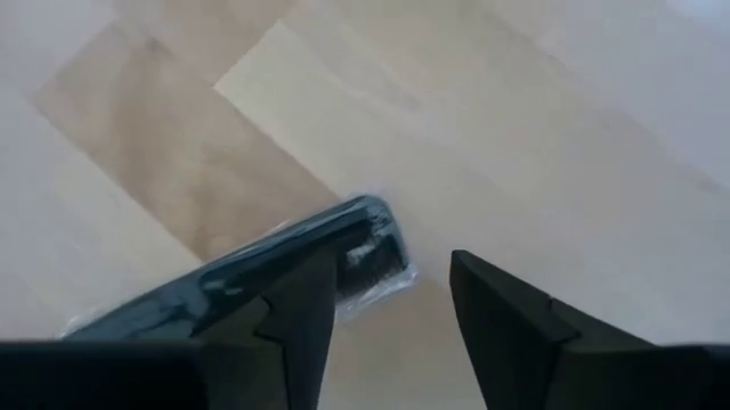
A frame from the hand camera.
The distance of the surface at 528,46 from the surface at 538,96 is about 20 millimeters.
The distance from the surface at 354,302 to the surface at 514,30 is 118 millimeters.
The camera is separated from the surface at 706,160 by 133 millimeters.
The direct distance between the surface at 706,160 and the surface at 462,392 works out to 121 millimeters.
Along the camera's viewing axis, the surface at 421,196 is 130 millimeters out.
